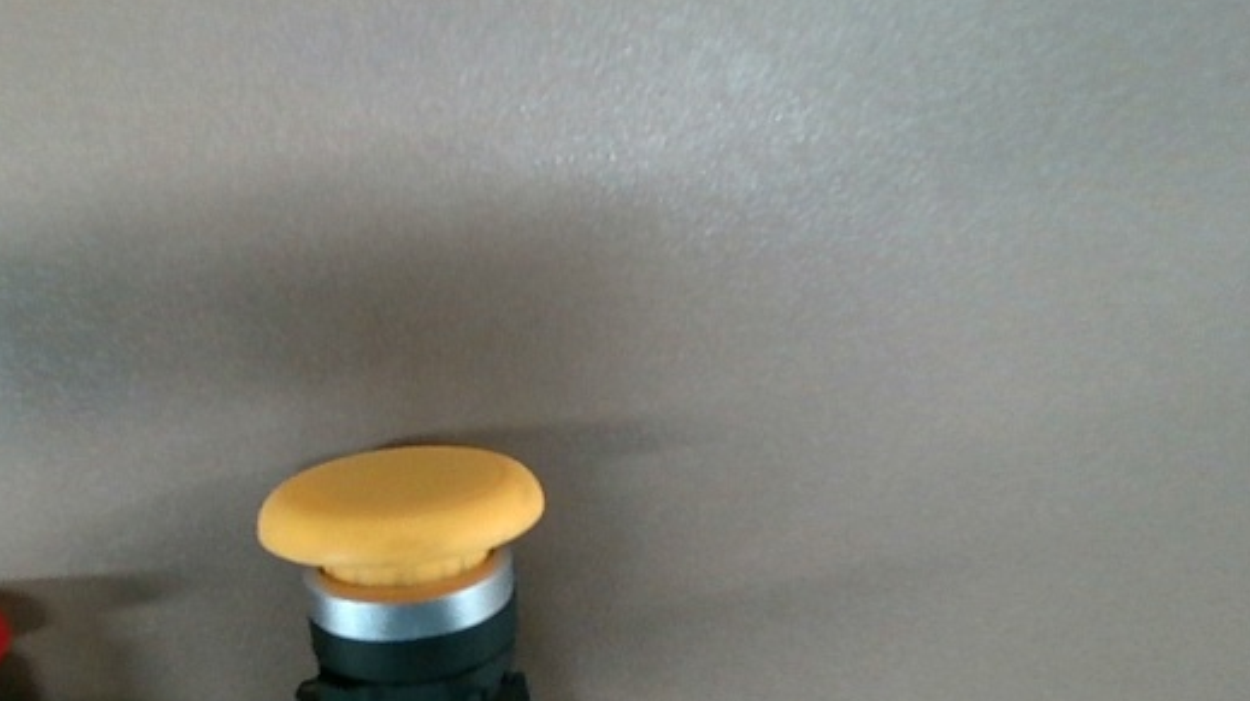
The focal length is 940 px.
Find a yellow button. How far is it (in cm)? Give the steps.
Position in the image: (410, 514)
Edges: (258, 531), (543, 502)
Apparent size = √((543 − 258)² + (531 − 502)²) = 286 px
Real size ≈ 4.2 cm
Depth = focal length × real size / apparent size = 940 × 4.2 / 286 = 13.8 cm
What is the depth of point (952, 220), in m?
0.142
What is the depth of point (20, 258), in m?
0.145
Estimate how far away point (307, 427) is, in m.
0.152
